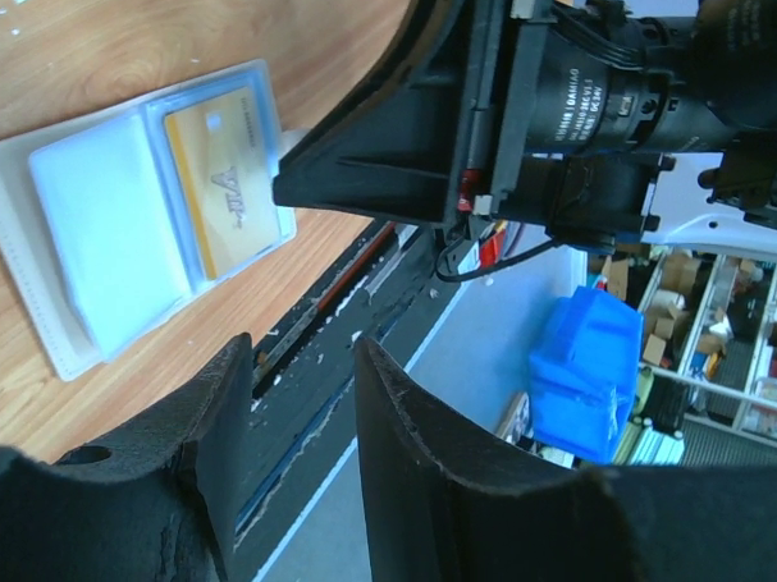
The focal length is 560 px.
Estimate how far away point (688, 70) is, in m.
0.204
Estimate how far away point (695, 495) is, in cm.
3.2
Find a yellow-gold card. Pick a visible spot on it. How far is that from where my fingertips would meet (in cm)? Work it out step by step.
Where the fingertips would meet: pixel (303, 345), depth ≈ 14.9 cm
Yellow-gold card: pixel (213, 131), depth ≈ 26.5 cm
Ahead = object depth - fingertip depth = 26.5 - 14.9 = 11.6 cm
Right of the fingertips ≈ -4.4 cm
Down from the fingertips ≈ -8.9 cm
Straight-line distance = sqrt(ahead^2 + right^2 + down^2) = sqrt(11.6^2 + (-4.4)^2 + (-8.9)^2) = 15.3 cm
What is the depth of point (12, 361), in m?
0.226
